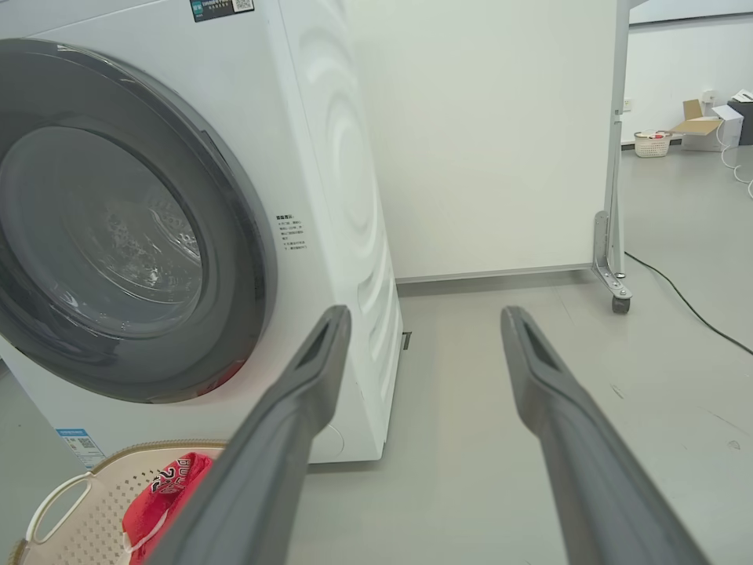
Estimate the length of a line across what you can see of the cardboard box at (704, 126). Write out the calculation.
Real size ≈ 36.4 cm
Edge pixels: (681, 123), (740, 133)
Size in pixels = sqrt((740 - 681)^2 + (133 - 123)^2) = 60 px
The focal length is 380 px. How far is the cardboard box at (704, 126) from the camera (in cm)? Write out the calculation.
Distance = focal length * real size / size in pixels = 380 * 36.4 / 60 = 230.5 cm
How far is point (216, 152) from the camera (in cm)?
40.8
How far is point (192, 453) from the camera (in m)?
0.571
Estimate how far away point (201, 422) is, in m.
0.630
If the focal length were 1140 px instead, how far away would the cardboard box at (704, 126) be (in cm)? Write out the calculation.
Distance = focal length * real size / size in pixels = 1140 * 36.4 / 60 = 691.6 cm
